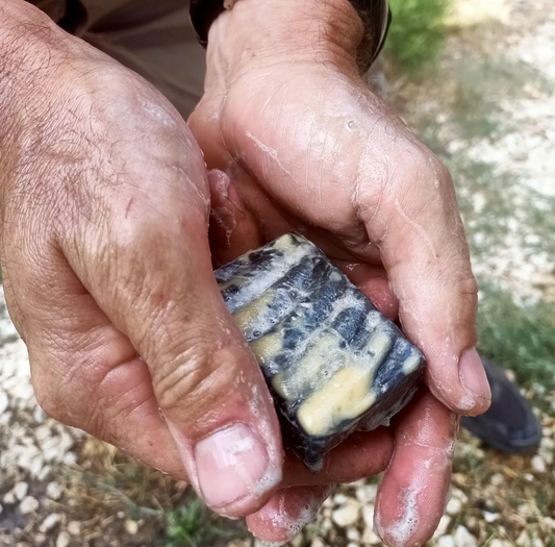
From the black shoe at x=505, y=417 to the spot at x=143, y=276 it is 46.0 cm.
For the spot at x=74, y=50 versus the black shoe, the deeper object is the black shoe.
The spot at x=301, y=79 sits 64.6 cm from the camera.
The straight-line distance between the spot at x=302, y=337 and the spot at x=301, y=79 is 20.0 cm.
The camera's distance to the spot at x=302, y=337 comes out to 55.2 cm.
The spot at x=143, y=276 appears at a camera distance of 48.1 cm.
